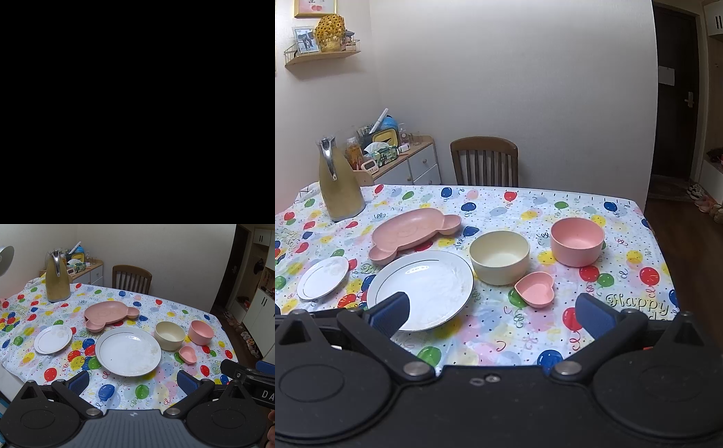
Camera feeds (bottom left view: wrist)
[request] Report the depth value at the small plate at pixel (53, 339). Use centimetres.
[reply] Around 42.1 centimetres
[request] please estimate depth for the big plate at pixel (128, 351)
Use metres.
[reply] Around 0.435 metres
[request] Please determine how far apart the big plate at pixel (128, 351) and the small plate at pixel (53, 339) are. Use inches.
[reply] Around 10.9 inches
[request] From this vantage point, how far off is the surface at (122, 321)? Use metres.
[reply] Around 0.556 metres
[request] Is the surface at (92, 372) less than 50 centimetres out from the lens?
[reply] Yep
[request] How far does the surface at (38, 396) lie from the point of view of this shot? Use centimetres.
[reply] Around 6.0 centimetres
